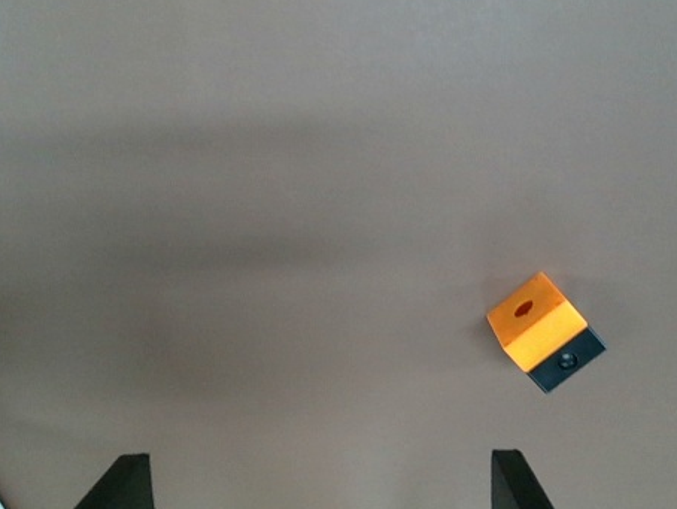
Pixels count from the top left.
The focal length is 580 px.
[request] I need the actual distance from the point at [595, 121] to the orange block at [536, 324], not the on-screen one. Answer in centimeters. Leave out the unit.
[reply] 19.4
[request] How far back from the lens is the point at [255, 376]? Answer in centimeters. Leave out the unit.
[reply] 61.5
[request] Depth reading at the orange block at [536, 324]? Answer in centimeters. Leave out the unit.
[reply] 51.0
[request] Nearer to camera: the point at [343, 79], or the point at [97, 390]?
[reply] point at [343, 79]
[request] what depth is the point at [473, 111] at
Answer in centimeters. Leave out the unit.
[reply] 51.8
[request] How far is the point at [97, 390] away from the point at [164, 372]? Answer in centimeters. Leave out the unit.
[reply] 7.8
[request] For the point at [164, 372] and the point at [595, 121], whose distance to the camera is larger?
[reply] point at [164, 372]
